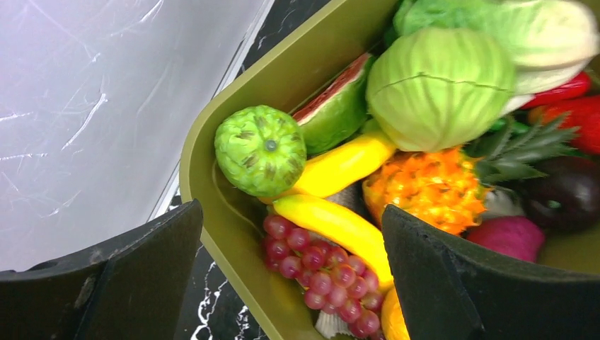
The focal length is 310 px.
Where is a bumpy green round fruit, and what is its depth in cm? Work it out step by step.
Location: (259, 141)
Opposite edges: (245, 108), (276, 195)
Apparent size = sqrt((276 - 245)**2 + (195 - 108)**2) = 92 px
Physical size ~ 6.9 cm
Distance = focal length * physical size / apparent size = 310 * 6.9 / 92 = 23.2 cm
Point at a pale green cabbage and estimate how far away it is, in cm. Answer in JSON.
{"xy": [442, 76], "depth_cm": 18.8}
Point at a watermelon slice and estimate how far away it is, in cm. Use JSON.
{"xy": [332, 117], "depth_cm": 27.0}
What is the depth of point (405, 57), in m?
0.20
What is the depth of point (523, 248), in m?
0.24
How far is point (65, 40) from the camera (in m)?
0.22
